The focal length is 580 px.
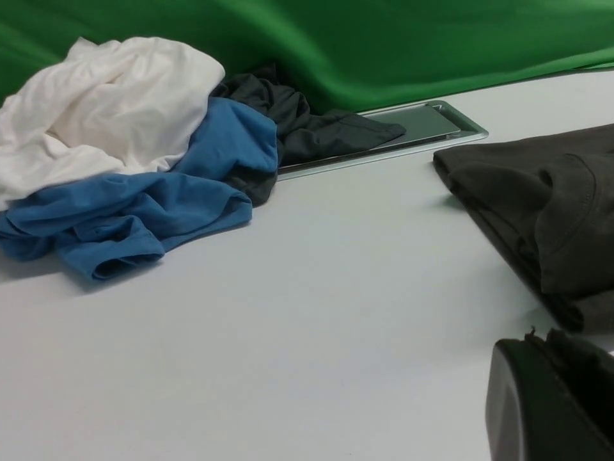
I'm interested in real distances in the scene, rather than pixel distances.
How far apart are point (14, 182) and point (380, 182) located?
0.296m

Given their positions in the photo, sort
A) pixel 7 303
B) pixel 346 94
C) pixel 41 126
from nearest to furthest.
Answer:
pixel 7 303, pixel 41 126, pixel 346 94

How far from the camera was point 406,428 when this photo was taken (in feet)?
0.954

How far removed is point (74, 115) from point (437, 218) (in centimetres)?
31.7

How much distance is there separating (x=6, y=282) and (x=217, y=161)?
0.188 m

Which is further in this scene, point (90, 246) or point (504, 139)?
point (504, 139)

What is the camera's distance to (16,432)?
1.040 feet

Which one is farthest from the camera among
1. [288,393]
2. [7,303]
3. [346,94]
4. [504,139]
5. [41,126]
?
[346,94]

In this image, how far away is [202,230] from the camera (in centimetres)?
46.7

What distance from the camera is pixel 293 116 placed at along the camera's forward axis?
1.941ft

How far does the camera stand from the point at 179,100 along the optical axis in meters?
0.506

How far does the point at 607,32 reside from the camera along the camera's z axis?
69.5cm

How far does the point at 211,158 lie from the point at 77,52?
17.7 cm

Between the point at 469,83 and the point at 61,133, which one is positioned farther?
the point at 469,83

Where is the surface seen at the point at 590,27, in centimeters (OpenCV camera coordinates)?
(33.7, -24.1, 68.5)

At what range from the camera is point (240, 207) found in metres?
0.480

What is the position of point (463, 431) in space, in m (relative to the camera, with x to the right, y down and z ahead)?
(0.078, 0.100, 0.286)

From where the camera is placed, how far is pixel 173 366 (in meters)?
0.347

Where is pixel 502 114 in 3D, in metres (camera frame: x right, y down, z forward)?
(0.210, -0.124, 0.618)

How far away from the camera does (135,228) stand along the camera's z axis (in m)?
0.441

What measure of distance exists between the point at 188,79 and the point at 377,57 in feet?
0.760

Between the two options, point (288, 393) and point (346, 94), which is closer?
point (288, 393)

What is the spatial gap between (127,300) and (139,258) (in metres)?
0.041
